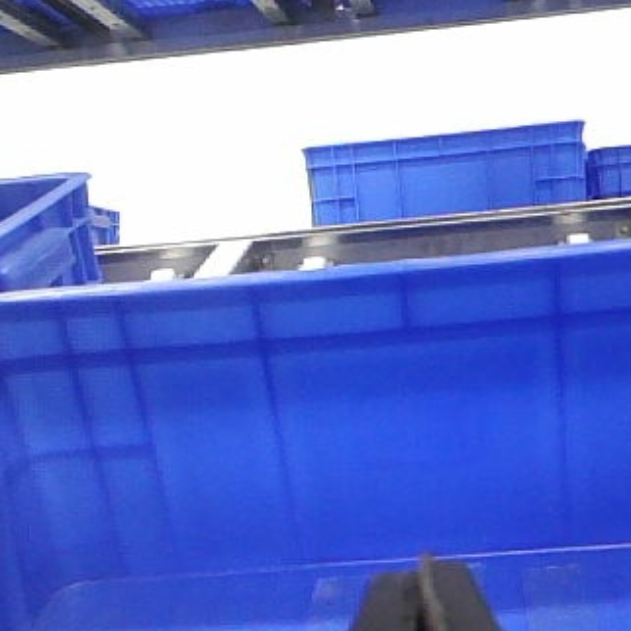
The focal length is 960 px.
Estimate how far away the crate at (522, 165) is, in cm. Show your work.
Actual span ≈ 42.2 cm
Opposite edges: (310, 188), (585, 160)
Span in the image = √((585 - 310)² + (188 - 160)²) = 276 px
Distance = focal length · actual span / span in the image = 960 · 42.2 / 276 = 146.8 cm
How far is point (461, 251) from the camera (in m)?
1.13
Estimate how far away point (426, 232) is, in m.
1.12
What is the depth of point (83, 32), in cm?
204.5
